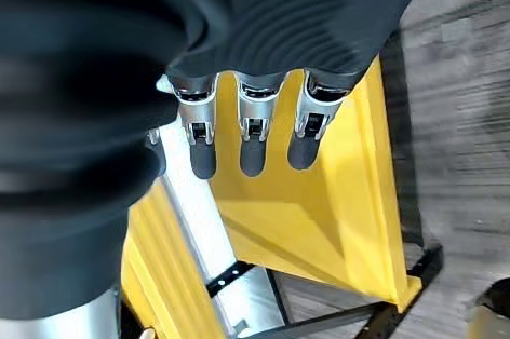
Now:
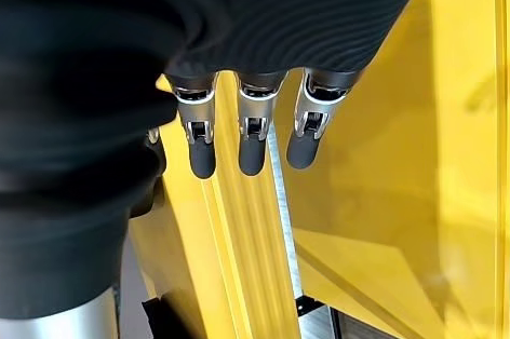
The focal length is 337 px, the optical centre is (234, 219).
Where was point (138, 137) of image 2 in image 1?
on the gripper
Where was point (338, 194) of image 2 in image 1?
hidden
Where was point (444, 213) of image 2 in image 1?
[328, 168]
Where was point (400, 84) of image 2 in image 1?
hidden
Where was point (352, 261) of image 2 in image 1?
[269, 222]
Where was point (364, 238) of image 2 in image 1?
[274, 200]
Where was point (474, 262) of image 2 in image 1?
[356, 205]
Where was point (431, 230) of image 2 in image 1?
[322, 184]
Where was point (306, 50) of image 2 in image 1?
on the gripper
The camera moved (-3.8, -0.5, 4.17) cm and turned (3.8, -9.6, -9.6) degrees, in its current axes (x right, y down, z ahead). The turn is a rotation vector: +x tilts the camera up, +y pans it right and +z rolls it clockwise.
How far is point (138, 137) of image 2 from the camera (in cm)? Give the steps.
Match in image 1: it moves with the camera, so can't triangulate
Depth ~ 6.1 cm
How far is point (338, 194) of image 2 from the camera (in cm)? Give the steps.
Match in image 1: hidden, so can't triangulate
Depth ~ 59.6 cm
